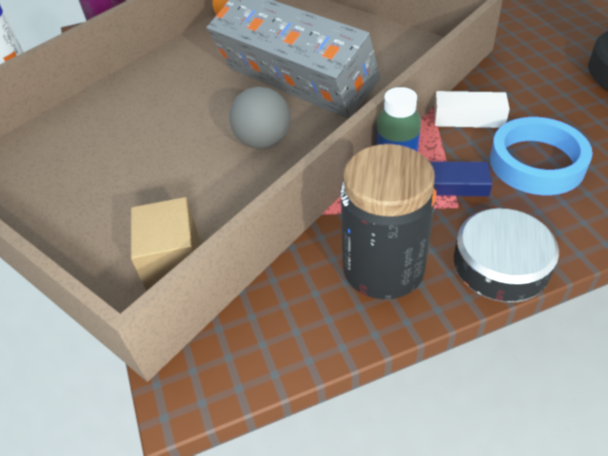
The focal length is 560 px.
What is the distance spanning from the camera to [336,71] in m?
0.597

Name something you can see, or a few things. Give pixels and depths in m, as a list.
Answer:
- block [470, 109]: 0.621 m
- can [505, 254]: 0.469 m

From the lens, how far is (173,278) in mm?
424

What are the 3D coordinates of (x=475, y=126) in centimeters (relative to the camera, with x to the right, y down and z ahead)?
(19.7, -11.7, 63.8)

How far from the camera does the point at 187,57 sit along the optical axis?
2.547ft

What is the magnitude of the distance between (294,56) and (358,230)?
27.7cm

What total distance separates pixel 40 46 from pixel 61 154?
0.453 ft

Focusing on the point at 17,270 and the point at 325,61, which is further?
the point at 325,61

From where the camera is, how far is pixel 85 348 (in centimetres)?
124.3

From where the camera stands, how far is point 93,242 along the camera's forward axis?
1.815 ft

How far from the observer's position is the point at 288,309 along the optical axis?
48.9cm

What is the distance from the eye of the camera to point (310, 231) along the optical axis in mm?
550

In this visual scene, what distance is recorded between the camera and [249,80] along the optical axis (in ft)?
2.386

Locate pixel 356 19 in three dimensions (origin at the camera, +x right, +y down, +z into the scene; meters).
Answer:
(0.078, -0.305, 0.818)

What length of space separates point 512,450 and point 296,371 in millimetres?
758

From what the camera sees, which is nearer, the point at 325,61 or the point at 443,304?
the point at 443,304

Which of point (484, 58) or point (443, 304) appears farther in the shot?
point (484, 58)

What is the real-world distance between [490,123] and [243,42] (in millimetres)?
300
